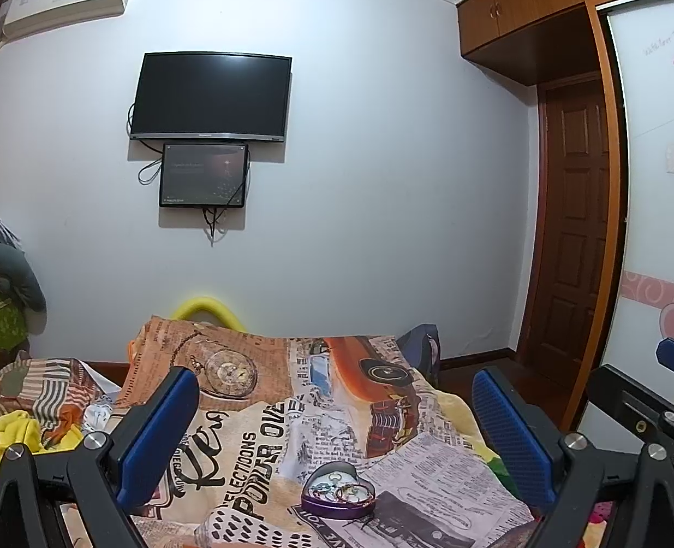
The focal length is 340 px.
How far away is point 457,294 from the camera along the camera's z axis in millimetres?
2002

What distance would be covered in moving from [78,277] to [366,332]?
156.3 cm

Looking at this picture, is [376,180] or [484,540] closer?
[484,540]

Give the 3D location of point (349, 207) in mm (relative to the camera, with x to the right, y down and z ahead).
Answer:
(61, -336, 1672)

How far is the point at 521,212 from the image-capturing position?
6.778 feet

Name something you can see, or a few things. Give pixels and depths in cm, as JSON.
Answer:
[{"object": "newspaper-print blanket", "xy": [248, 448], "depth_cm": 49.5}, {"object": "purple heart-shaped tin", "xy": [338, 497], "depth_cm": 38.8}]

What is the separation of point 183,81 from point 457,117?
5.005 feet

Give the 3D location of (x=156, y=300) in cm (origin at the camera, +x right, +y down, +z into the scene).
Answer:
(-87.2, 12.9, 145.2)

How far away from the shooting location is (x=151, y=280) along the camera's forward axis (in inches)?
56.18

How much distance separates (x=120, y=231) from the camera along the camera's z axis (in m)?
1.333

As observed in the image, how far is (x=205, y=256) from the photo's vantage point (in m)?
1.497

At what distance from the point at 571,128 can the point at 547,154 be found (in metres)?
0.280

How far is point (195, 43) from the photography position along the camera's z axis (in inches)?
49.73

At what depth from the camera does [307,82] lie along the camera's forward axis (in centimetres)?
148.1

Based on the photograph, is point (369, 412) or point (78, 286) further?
point (78, 286)

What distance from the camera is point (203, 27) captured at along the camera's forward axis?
1.252 m

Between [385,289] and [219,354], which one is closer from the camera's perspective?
[219,354]

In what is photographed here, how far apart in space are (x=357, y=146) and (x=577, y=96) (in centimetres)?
153.4
